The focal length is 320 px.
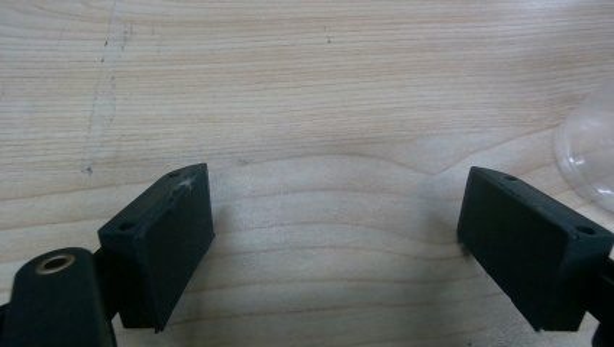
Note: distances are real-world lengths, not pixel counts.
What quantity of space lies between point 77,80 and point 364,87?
0.12 m

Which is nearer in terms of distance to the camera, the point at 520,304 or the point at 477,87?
the point at 520,304

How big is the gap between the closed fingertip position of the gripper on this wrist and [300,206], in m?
0.01

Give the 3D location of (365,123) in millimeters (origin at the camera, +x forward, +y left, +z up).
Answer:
(130, -24, 21)

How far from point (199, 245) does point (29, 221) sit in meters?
0.07

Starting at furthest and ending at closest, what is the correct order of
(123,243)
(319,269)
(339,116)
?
(339,116), (319,269), (123,243)

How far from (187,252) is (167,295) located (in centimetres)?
1.1

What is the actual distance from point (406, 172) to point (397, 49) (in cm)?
6.0

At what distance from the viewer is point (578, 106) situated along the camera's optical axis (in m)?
0.13

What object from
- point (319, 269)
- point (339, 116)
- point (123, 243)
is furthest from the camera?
point (339, 116)

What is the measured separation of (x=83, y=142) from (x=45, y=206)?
0.087 ft

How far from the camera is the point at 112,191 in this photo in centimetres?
11.5

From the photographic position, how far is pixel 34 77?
134 millimetres

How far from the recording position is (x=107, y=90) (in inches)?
5.17

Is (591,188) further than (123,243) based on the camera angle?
Yes

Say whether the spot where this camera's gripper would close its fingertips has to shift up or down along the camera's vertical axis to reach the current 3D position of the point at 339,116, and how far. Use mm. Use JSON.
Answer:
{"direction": "up", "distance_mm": 31}

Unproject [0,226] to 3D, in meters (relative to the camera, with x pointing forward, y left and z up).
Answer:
(0.109, 0.107, -0.018)

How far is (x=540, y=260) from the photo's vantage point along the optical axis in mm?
69

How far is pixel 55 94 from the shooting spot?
0.13 meters

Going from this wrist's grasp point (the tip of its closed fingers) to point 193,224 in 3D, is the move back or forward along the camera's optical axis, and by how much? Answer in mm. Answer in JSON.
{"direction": "back", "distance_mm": 33}

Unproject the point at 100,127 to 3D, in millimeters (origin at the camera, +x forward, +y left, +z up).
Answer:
(124, 82, 18)

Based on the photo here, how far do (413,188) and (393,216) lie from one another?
0.047 feet

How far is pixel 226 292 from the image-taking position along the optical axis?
0.341ft

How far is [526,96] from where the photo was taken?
139 mm

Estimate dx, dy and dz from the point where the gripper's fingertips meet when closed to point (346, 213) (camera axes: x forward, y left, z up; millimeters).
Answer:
(2, -5, -7)

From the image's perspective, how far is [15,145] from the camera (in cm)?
12.0
